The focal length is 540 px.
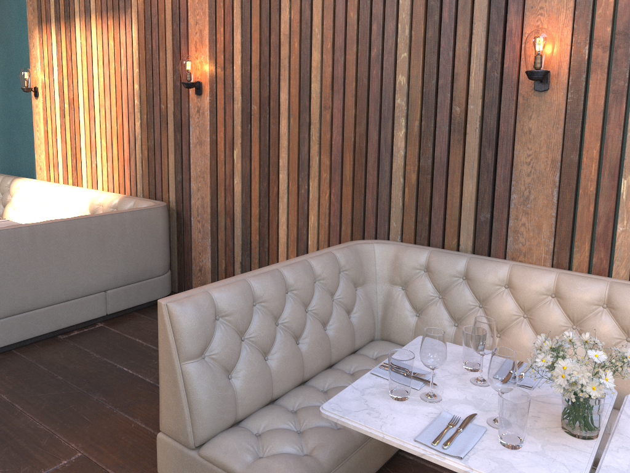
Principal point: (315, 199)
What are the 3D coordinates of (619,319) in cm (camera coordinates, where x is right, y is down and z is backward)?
(146, 57, -260)

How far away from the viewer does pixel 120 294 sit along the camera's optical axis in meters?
4.38

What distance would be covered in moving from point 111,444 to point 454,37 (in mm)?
2884

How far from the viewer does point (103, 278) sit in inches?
167

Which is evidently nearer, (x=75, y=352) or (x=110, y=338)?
(x=75, y=352)

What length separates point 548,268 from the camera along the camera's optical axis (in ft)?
9.49

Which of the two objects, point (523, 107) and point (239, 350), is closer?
point (239, 350)

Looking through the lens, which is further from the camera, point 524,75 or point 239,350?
point 524,75

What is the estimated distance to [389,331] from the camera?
10.7 ft

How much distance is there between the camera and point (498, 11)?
3.01 meters

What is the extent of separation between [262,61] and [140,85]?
152 cm

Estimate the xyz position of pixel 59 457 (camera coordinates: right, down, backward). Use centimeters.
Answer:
(-122, 123, -260)

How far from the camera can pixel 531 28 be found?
293cm

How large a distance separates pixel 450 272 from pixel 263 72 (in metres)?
2.05

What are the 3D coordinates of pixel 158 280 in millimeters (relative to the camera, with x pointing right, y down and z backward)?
(-1343, 692, -4668)

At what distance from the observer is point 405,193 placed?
3.48 metres

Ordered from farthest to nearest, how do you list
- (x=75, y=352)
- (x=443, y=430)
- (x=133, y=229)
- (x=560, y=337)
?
(x=133, y=229) > (x=75, y=352) > (x=560, y=337) > (x=443, y=430)

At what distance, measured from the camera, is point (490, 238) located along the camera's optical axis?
3220 mm

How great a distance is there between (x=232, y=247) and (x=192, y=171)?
772mm

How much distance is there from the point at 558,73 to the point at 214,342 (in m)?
2.21

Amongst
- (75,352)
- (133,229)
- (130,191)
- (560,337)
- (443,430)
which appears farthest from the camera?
(130,191)

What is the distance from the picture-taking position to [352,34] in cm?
359

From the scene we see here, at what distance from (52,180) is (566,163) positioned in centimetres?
541
